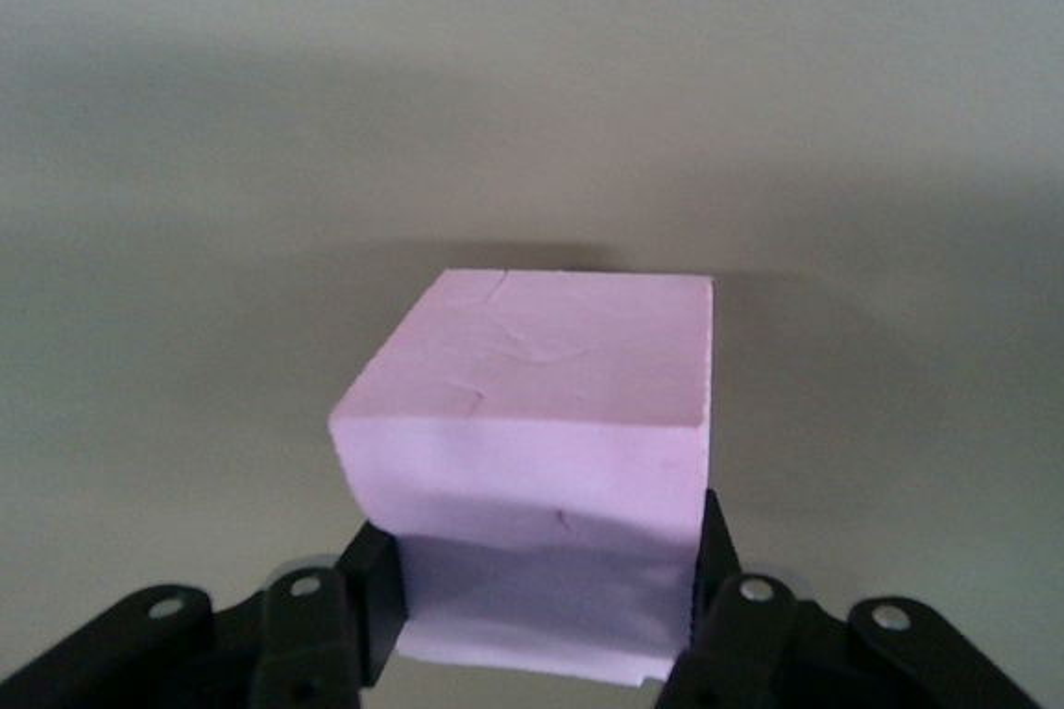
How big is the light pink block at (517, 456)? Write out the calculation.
Physical size ≈ 8.0 cm
Edge pixels: (512, 666), (523, 271)
Size in pixels = √((523 - 512)² + (666 - 271)²) = 395 px
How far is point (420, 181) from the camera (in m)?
0.204
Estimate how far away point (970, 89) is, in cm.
19.0
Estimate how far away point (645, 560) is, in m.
0.123
